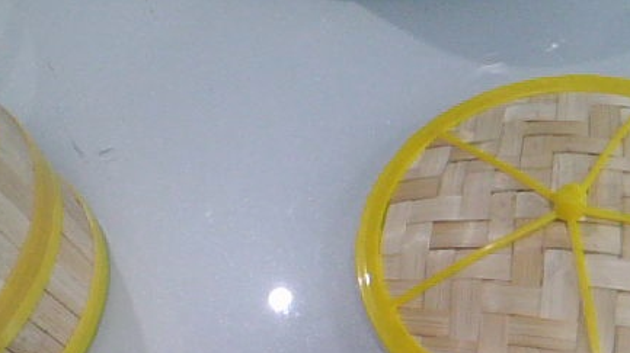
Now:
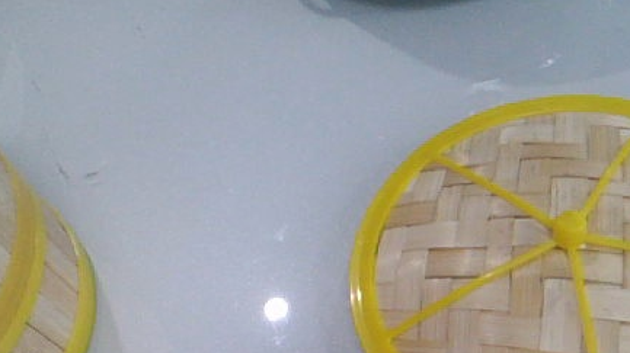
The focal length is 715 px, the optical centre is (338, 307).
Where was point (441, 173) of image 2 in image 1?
[446, 150]
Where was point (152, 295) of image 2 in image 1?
[164, 267]
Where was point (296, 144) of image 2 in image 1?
[304, 123]
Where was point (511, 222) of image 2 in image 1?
[513, 196]
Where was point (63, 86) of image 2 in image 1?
[77, 66]
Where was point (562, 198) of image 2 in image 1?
[563, 173]
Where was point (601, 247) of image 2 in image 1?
[601, 219]
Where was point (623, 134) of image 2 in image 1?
[624, 112]
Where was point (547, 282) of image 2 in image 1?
[548, 253]
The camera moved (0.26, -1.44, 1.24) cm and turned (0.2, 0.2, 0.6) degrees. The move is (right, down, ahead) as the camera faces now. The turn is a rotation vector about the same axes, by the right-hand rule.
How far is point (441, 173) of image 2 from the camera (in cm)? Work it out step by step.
In image 1: (446, 150)
Lens distortion: small
Without the rotation = (446, 150) rotated by (-0.2, -0.2, -0.6) degrees = (442, 152)
Disparity in y = 152 - 173 = -21 px
Pixels from centre = 152 - 307 = -155 px
Depth = (focal length * move down - pixels from centre * move ahead) / disparity = (715 * (-1.44) - (-155) * 1.24) / (-21) = (-1029.6 - (-192.2)) / (-21) = -837.4 / (-21) = 39.9 cm
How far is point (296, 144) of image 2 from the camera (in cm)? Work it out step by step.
In image 1: (304, 123)
Lens distortion: small
Without the rotation = (304, 123) rotated by (-0.2, -0.2, -0.6) degrees = (300, 126)
Disparity in y = 126 - 144 = -18 px
Pixels from centre = 126 - 307 = -181 px
Depth = (focal length * move down - pixels from centre * move ahead) / disparity = (715 * (-1.44) - (-181) * 1.24) / (-18) = (-1029.6 - (-224.44)) / (-18) = -805.16 / (-18) = 44.7 cm
